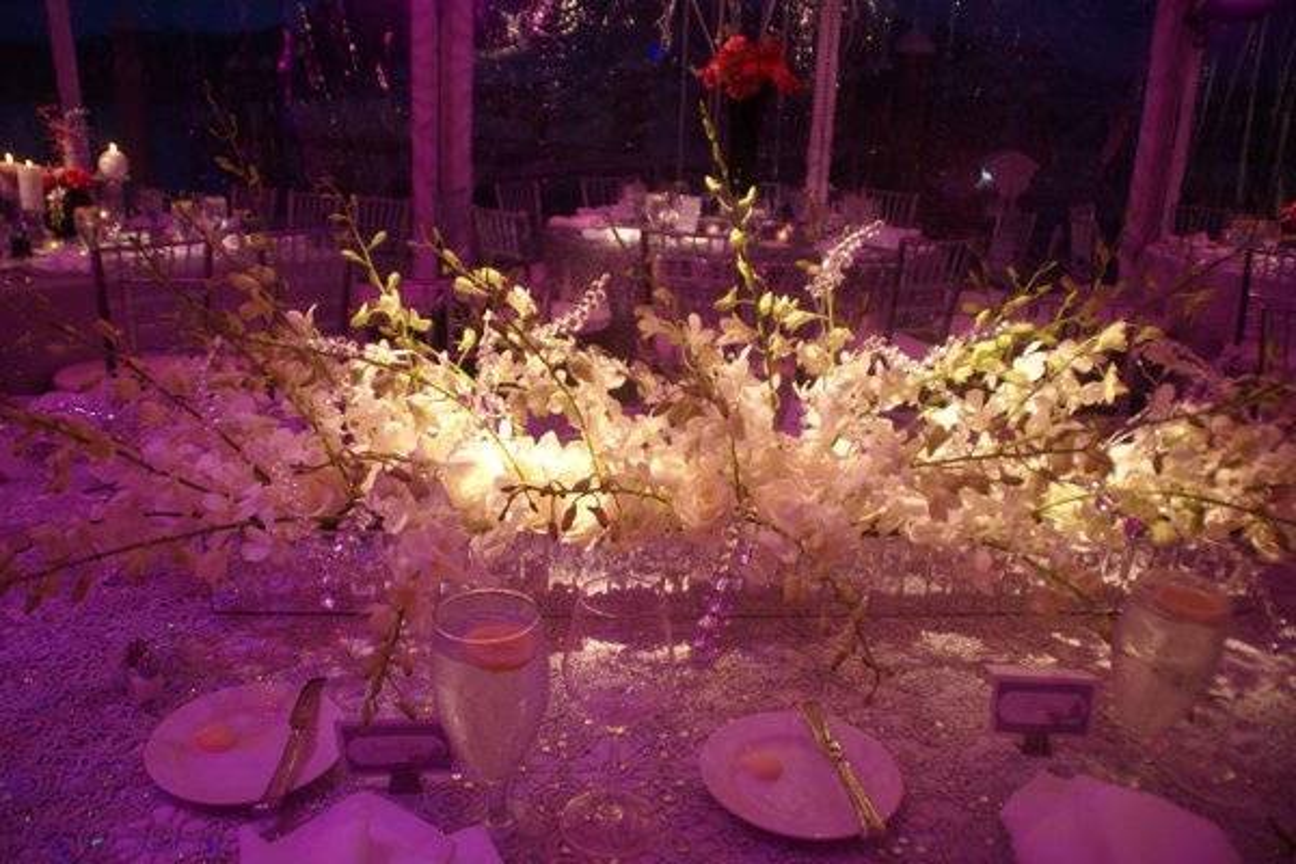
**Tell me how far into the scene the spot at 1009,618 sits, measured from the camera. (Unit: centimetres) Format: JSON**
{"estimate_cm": 159}

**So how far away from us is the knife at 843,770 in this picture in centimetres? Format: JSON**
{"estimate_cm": 127}

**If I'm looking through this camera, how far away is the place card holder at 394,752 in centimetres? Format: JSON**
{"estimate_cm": 125}

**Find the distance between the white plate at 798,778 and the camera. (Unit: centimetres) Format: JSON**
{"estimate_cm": 128}

